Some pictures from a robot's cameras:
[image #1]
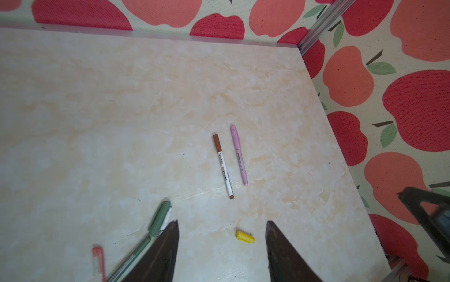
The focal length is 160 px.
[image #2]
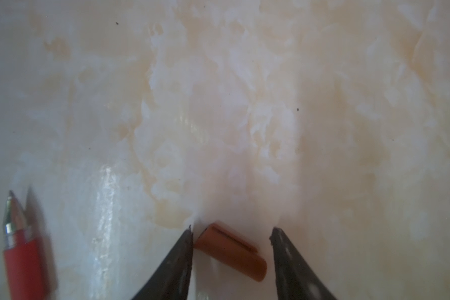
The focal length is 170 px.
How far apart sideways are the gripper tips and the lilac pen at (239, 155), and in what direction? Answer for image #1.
Right 46 mm.
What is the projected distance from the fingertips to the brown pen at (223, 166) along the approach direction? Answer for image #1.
230 mm.
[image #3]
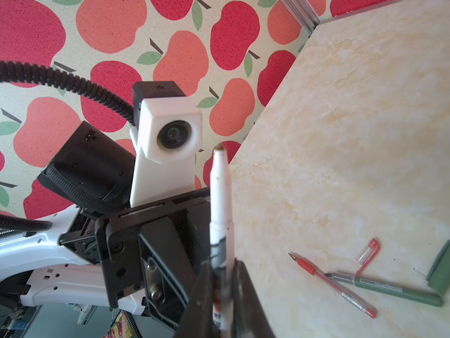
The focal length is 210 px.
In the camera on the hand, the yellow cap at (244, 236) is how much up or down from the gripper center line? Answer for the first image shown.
Down 228 mm.
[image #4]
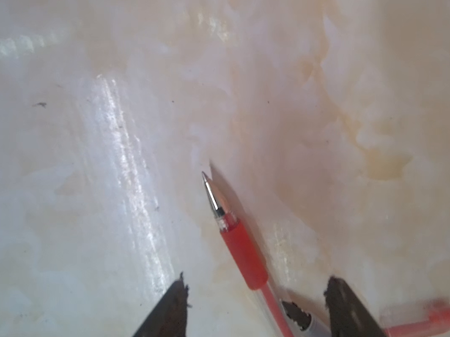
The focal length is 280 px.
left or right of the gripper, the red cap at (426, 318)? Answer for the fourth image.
Right.
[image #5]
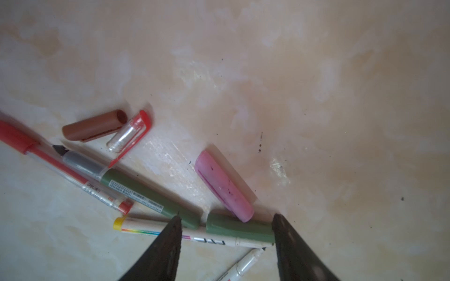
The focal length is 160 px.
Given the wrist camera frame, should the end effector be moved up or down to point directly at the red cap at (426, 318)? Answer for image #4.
Down.
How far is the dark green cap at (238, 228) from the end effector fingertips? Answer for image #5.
33 mm.
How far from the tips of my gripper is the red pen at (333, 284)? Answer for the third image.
282 mm.
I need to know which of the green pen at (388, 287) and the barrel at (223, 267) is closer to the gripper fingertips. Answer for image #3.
The barrel.
